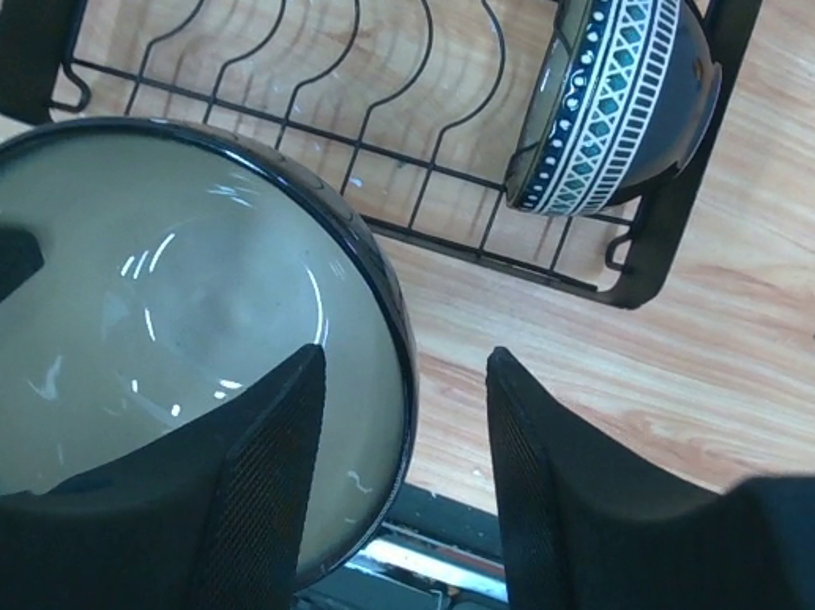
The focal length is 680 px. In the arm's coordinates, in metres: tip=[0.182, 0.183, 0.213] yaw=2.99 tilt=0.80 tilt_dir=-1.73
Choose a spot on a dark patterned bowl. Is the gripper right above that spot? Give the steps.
Dark patterned bowl: pixel (629, 78)
Where the gripper would land: (403, 361)
Error right in the picture ≈ 0.073 m
Error up in the picture ≈ 0.080 m
Picture right, in the arm's axes = (cos(yaw), sin(yaw)) = (cos(2.99), sin(2.99)) = (-0.989, 0.151)
Picture up, in the arm's axes = (-sin(yaw), cos(yaw)) = (-0.151, -0.989)
Move = error right × picture right + error up × picture up = 0.073 × (-0.989, 0.151) + 0.080 × (-0.151, -0.989) = (-0.084, -0.068) m
New position = tip + move = (0.182, 0.183) + (-0.084, -0.068) = (0.098, 0.115) m
Distance to move = √((-0.084)² + (-0.068)²) = 0.108 m
Lined up (within 0.02 m)? 0.108 ≥ 0.02, so no
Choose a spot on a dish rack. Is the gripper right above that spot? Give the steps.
Dish rack: pixel (327, 24)
Where the gripper would land: (403, 361)
Error right in the picture ≈ -0.043 m
Error up in the picture ≈ 0.130 m
Picture right, in the arm's axes = (cos(yaw), sin(yaw)) = (cos(2.99), sin(2.99)) = (-0.989, 0.151)
Picture up, in the arm's axes = (-sin(yaw), cos(yaw)) = (-0.151, -0.989)
Move = error right × picture right + error up × picture up = -0.043 × (-0.989, 0.151) + 0.130 × (-0.151, -0.989) = (0.023, -0.135) m
New position = tip + move = (0.182, 0.183) + (0.023, -0.135) = (0.205, 0.048) m
Distance to move = √(0.023² + (-0.135)²) = 0.137 m
Lined up (within 0.02 m)? 0.137 ≥ 0.02, so no
